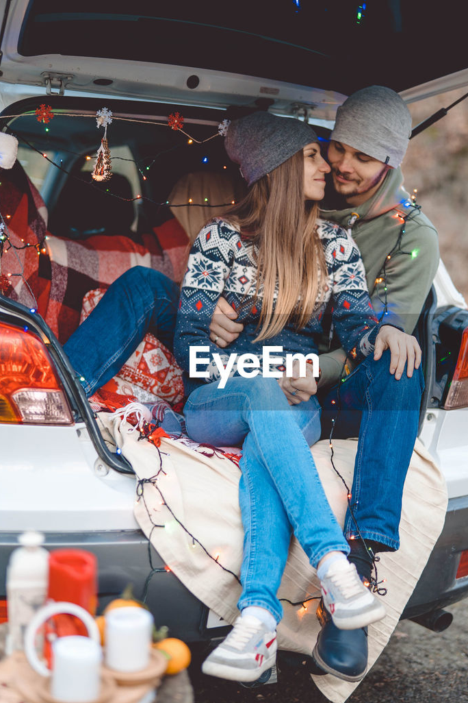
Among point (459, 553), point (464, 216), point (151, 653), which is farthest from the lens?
point (464, 216)

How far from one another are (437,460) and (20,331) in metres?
1.35

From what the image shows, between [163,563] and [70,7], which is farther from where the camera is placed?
[70,7]

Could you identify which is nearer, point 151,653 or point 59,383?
point 151,653

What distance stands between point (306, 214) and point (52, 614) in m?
1.81

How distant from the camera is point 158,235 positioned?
346cm

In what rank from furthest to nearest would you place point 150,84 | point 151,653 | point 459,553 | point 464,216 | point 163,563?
1. point 464,216
2. point 150,84
3. point 459,553
4. point 163,563
5. point 151,653

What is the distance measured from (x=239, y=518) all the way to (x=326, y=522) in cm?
24

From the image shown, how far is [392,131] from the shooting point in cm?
295

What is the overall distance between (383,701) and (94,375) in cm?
153

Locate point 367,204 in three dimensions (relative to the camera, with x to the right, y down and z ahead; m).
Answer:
(0.52, -0.57, 3.04)

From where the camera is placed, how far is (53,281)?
10.4 feet

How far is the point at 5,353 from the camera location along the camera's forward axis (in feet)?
6.46

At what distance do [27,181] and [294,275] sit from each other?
44.9 inches

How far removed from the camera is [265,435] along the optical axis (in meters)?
2.22

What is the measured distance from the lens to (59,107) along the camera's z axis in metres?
2.86

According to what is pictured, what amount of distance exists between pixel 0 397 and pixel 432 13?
1.91 metres

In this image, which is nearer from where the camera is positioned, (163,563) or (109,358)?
(163,563)

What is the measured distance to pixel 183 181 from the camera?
343 centimetres

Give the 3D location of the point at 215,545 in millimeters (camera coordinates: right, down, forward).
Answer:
(-50, 512, 2069)

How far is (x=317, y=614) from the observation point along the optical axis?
2.18 m

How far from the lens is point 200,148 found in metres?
3.38

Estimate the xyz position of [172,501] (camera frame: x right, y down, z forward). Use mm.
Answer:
(-159, 388, 2031)
